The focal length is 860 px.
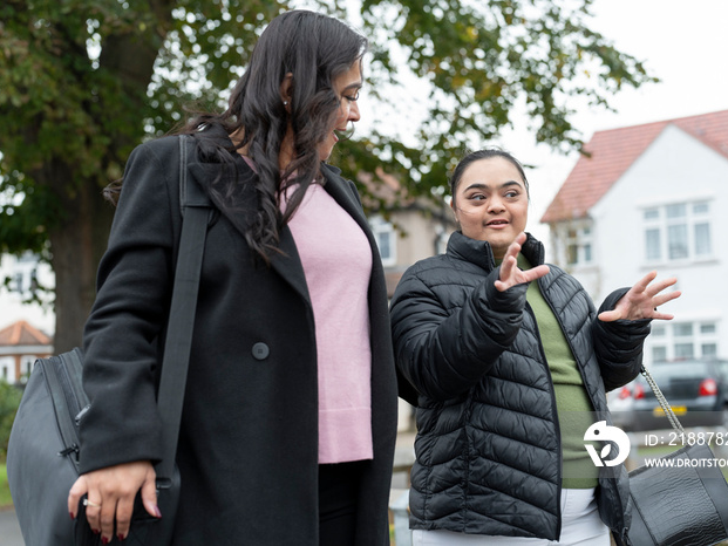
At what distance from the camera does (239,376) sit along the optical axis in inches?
71.7

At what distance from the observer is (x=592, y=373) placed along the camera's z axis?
2764 mm

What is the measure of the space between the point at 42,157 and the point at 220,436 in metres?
8.13

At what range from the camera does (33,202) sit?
32.2ft

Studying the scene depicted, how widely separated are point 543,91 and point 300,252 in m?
8.51

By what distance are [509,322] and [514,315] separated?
0.03 metres

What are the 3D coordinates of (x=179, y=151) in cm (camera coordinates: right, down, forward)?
(-42, -27, 195)

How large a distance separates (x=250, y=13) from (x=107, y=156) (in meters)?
2.22

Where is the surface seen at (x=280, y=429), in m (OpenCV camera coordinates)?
(-0.18, 0.34, 1.84)

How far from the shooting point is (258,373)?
1.83 meters

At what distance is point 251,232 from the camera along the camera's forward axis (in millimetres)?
1838

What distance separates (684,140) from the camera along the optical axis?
1071 inches

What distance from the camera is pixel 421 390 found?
2566mm

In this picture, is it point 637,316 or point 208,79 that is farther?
point 208,79

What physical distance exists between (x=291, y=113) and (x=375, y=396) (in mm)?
704

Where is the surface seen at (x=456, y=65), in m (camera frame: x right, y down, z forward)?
(1.08, -2.43, 9.99)

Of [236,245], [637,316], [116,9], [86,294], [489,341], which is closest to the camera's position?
[236,245]

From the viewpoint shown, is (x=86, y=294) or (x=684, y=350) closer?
(x=86, y=294)

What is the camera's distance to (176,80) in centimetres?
1130

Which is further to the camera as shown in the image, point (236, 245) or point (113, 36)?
point (113, 36)

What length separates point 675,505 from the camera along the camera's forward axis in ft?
9.02

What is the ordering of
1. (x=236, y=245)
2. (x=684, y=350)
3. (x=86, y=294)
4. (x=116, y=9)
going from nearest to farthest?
1. (x=236, y=245)
2. (x=116, y=9)
3. (x=86, y=294)
4. (x=684, y=350)

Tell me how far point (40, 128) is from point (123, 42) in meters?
1.44
